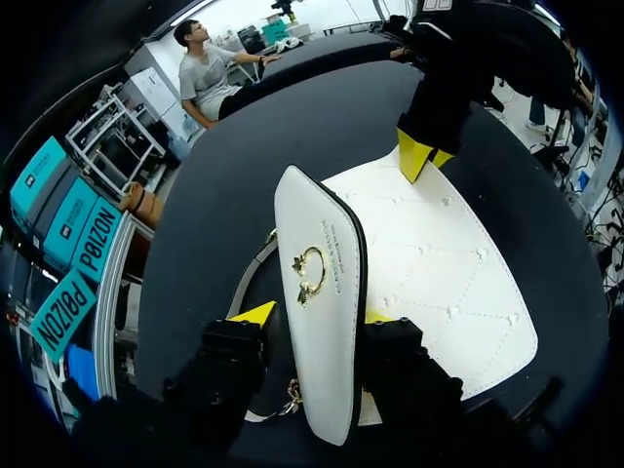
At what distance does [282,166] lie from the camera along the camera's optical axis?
302 millimetres

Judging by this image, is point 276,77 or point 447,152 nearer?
point 447,152

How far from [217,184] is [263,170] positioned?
0.103 m

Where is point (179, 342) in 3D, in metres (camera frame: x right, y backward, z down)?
(-0.175, -0.204, 0.147)

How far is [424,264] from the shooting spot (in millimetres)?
126

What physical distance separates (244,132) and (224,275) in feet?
1.196

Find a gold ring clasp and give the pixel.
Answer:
(310, 276)

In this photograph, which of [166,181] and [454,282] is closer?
[454,282]

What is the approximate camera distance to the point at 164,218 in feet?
1.236

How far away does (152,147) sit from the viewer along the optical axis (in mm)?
2592

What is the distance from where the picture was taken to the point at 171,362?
19.2 cm

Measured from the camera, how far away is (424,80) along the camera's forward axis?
0.099 m

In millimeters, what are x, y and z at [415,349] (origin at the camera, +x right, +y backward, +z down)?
(42, -66, 47)

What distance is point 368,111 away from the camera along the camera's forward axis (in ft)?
1.024

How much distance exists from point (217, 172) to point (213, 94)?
1337 millimetres

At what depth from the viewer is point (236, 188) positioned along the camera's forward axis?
316mm

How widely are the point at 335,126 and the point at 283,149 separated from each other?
3.86 inches

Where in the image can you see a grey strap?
(246, 280)

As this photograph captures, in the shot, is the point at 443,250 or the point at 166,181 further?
the point at 166,181
